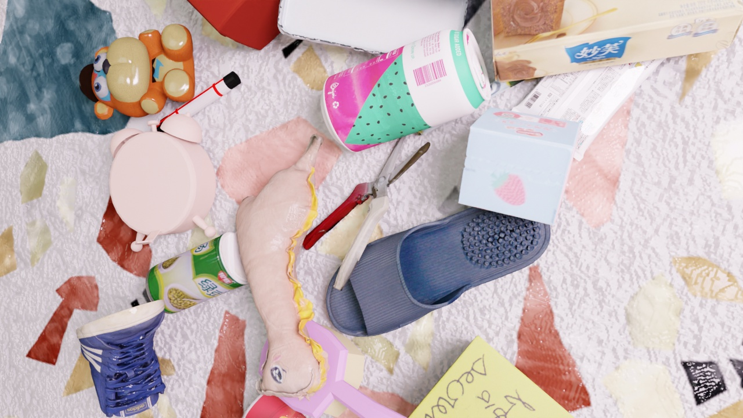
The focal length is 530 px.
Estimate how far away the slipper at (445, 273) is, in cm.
55.9
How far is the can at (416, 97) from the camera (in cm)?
56.2
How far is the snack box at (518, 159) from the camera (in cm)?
51.5
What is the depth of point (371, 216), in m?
0.590
